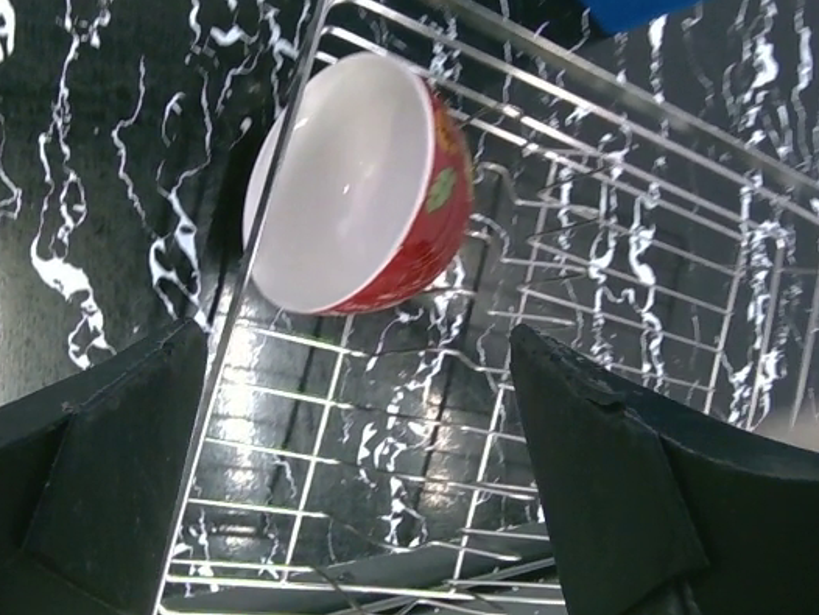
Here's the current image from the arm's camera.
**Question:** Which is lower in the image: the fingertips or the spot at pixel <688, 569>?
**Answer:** The spot at pixel <688, 569> is lower in the image.

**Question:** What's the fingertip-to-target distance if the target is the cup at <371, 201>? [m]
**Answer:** 0.105 m in a straight line.

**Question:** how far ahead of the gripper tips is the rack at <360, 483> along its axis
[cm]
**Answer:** Close to 5.0 cm.

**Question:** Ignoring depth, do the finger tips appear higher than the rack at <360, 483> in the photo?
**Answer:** Yes.

